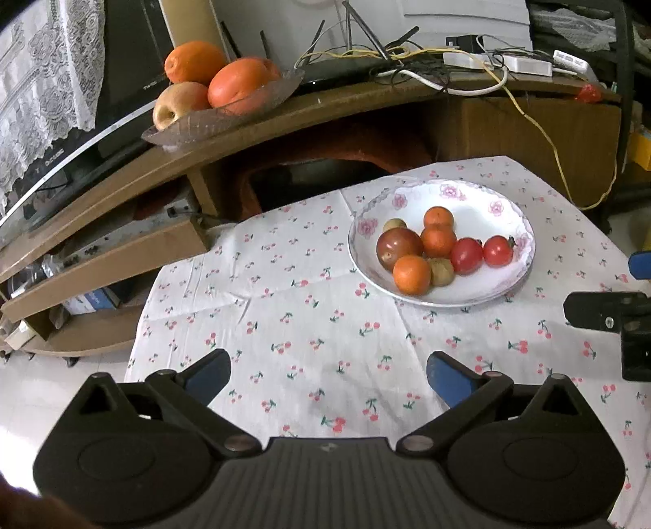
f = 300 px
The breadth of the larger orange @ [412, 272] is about thirty-two millimetres.
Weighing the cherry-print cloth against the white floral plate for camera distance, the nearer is the cherry-print cloth.
